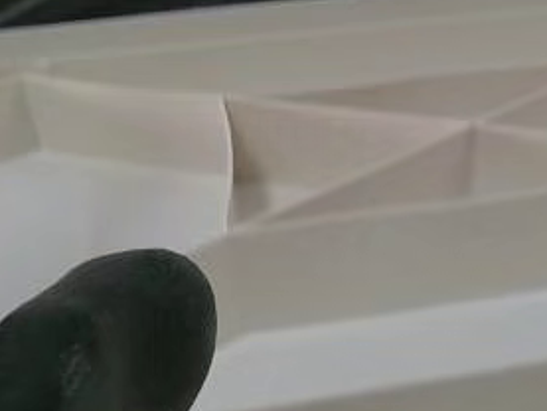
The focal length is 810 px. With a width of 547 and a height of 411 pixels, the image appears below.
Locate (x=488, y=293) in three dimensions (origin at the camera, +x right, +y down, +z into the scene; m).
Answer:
(0.063, 0.026, 0.224)

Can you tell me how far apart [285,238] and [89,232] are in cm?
8.3

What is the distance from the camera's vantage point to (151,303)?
9.0cm

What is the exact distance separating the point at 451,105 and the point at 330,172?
0.189ft

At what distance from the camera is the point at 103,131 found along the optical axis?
0.33m

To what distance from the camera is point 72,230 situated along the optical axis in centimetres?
27.5

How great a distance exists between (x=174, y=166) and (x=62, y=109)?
0.06 m

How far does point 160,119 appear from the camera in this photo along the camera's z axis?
320mm

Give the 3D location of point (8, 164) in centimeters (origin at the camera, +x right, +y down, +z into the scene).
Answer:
(-10.5, -1.6, 33.5)

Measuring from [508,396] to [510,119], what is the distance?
0.14 m

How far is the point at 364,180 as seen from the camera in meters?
0.24

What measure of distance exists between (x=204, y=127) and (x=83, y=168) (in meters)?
0.05

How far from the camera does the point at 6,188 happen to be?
314mm

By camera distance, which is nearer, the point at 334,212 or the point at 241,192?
the point at 334,212

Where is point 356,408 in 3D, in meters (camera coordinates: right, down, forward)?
(0.017, 0.042, 0.160)

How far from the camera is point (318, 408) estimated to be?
16.1 centimetres

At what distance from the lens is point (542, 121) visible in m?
0.28

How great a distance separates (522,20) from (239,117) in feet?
0.51

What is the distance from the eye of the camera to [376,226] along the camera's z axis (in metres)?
0.22
